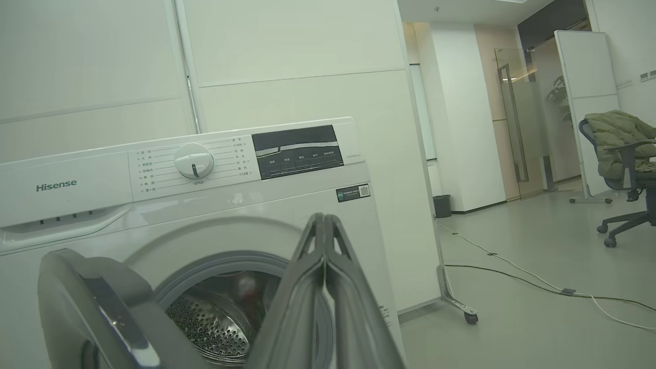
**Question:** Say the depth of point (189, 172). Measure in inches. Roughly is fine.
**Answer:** I'd estimate 15 inches.

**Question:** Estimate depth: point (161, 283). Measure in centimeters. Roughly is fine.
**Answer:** I'd estimate 35 centimeters.

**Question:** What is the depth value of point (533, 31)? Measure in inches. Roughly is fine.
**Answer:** Roughly 124 inches from the viewpoint.

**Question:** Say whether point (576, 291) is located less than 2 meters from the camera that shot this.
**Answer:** Yes.

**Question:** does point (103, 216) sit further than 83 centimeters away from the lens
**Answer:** No.

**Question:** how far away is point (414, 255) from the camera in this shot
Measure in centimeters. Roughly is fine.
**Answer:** 109 centimeters or so.

